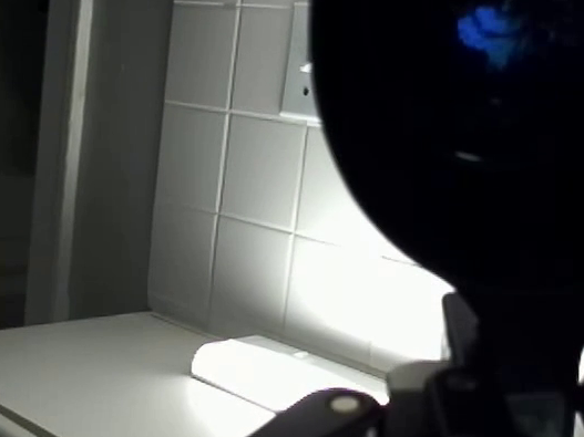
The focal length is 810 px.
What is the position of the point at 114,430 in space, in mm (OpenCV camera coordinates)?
(-136, 166, 646)

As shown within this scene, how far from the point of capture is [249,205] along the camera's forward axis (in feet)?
2.94

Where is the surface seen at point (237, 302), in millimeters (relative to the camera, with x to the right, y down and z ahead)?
(-59, 94, 915)

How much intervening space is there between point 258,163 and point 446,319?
73.8cm

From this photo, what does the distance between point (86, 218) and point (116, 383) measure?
1.146ft

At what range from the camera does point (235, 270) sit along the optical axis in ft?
3.00

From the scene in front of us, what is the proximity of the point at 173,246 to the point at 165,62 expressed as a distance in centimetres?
21.6

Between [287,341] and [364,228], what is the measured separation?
0.16m

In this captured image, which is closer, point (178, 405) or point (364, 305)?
point (178, 405)

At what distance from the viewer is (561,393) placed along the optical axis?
0.460 feet

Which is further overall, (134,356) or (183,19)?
(183,19)

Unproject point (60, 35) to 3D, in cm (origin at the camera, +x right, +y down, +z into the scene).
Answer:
(-27.9, -22.3, 103.7)

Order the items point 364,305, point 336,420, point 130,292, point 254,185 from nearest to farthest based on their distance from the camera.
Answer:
point 336,420, point 364,305, point 254,185, point 130,292

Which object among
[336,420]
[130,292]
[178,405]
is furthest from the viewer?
[130,292]

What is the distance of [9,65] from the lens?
2.99 metres

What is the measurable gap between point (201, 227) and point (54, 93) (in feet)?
0.88

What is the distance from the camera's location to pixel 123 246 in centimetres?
102.3

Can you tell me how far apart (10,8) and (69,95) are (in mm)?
2124

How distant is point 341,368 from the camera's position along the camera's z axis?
0.80 m

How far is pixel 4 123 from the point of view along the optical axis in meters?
3.03

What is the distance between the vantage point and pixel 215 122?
36.58 inches

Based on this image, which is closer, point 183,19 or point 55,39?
point 183,19

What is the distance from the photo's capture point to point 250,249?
0.90 m
